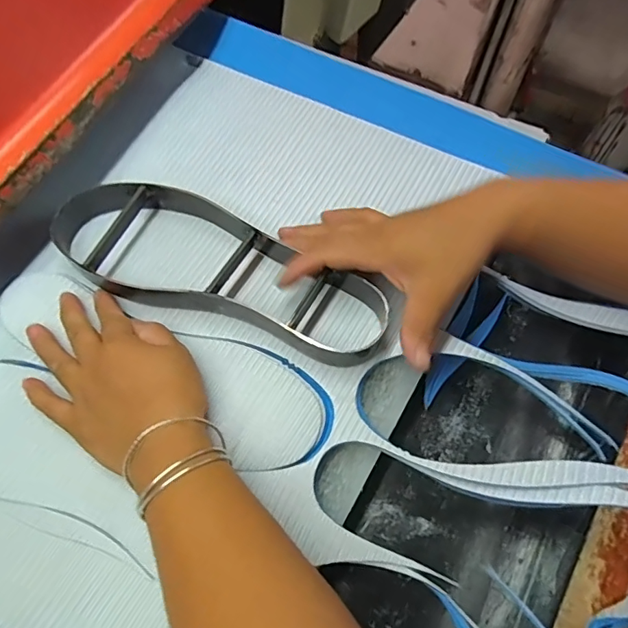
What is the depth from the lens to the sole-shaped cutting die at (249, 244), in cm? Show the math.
Edge pixels: (53, 218), (387, 325)
Actual size across the line of sight ≈ 27.4 cm
Size in the image = √((387 − 53)² + (325 − 218)²) = 351 px
Focal length ≈ 490 px
Distance = focal length × actual size ÷ size in the image = 490 × 27.4 ÷ 351 = 38.3 cm
